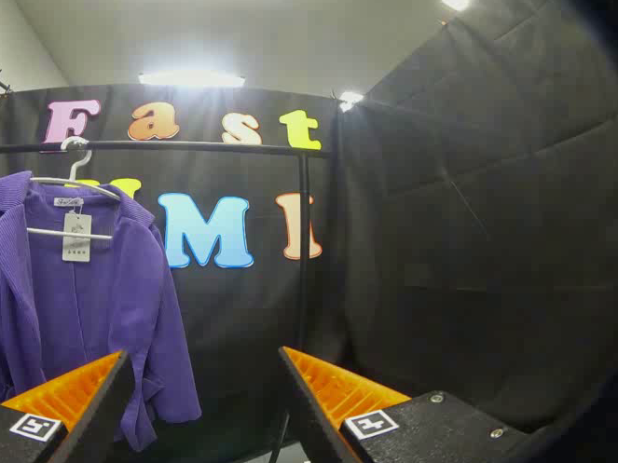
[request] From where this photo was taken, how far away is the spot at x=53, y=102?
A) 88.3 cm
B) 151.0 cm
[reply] A
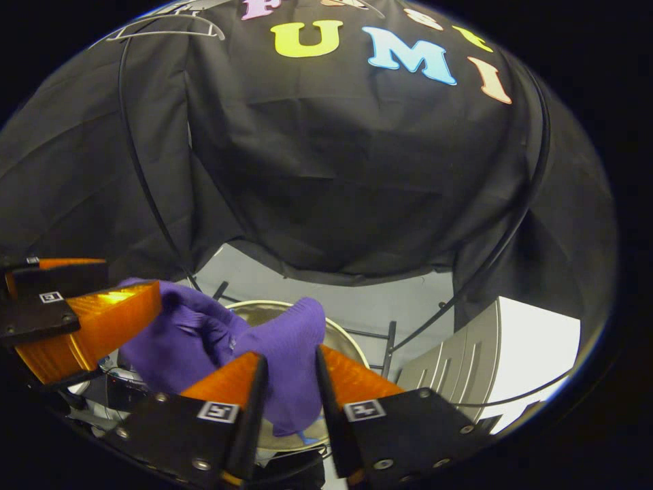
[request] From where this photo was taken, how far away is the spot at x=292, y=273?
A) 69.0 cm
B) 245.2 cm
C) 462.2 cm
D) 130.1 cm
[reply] D
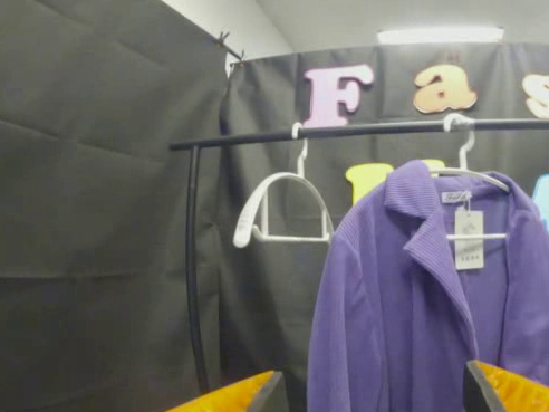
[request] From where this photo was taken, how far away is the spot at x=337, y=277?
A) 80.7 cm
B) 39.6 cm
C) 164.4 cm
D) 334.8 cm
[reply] B
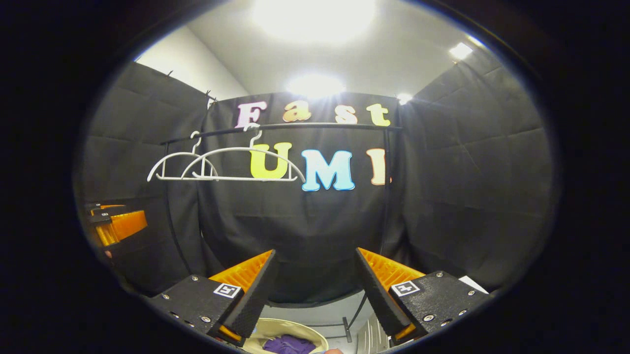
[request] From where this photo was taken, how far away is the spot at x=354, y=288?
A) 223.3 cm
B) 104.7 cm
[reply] B
